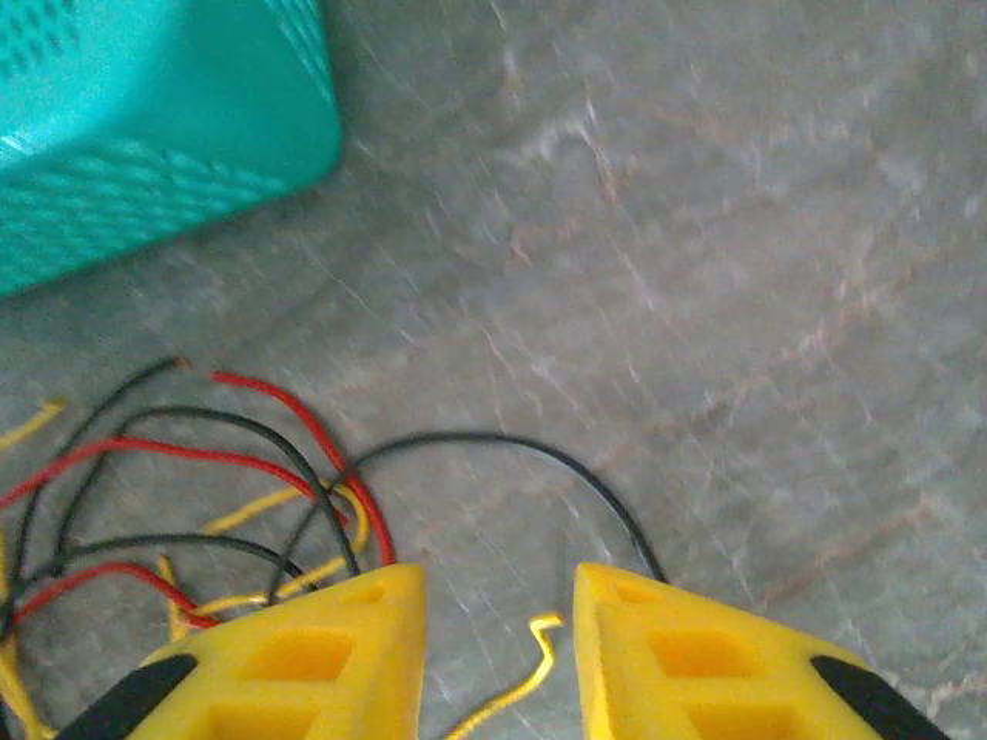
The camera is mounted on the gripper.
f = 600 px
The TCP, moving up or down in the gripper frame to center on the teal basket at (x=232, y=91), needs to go 6.9 centimetres up.
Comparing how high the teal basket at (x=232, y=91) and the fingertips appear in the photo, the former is higher.
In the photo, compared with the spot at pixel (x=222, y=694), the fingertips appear higher.
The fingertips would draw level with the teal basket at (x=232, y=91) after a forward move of 7.4 centimetres.
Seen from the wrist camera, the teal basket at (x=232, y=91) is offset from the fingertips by 5.9 centimetres left.
